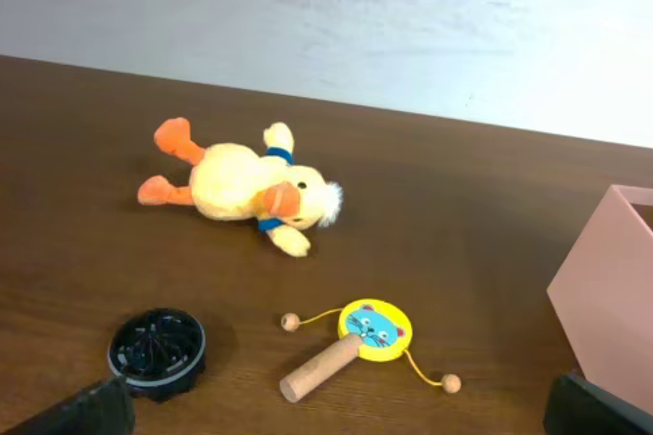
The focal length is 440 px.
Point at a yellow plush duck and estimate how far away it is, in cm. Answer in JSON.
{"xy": [246, 187], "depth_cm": 33.7}
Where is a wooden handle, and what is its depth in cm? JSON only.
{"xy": [311, 373], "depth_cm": 25.1}
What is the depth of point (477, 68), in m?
0.560
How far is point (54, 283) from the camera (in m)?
0.297
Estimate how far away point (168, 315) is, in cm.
26.1
